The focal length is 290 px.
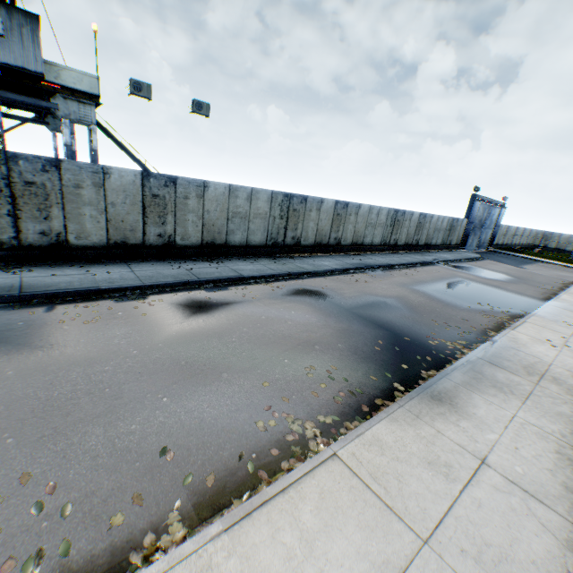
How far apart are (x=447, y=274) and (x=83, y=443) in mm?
20407

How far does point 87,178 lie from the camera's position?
9789 mm

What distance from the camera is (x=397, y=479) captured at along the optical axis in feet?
12.7

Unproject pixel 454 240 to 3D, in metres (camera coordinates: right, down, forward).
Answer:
(18.32, -5.03, 31.27)

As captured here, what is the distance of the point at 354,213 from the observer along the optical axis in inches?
756

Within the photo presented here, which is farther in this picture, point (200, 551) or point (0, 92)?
point (0, 92)

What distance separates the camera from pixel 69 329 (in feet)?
21.5

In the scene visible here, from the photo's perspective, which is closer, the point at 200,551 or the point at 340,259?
the point at 200,551

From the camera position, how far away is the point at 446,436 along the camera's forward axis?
4746mm

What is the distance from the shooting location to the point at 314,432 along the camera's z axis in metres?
4.68

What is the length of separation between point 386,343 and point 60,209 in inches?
446

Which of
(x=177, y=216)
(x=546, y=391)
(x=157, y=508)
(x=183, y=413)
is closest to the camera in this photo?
(x=157, y=508)

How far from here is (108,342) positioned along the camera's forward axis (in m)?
6.26

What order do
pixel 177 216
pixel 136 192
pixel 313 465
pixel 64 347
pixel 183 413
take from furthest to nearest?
pixel 177 216, pixel 136 192, pixel 64 347, pixel 183 413, pixel 313 465

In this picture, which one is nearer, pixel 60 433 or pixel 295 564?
pixel 295 564

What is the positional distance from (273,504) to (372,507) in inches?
47.2

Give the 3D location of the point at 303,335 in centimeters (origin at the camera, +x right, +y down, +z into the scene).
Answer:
(46, 134, 788)

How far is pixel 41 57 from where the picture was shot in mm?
10609

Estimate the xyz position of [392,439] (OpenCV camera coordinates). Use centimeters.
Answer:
(168, 241, 453)

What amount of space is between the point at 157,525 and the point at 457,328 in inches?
400

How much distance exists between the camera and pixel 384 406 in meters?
5.52

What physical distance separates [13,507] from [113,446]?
1035 mm

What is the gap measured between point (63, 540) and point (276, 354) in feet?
14.7
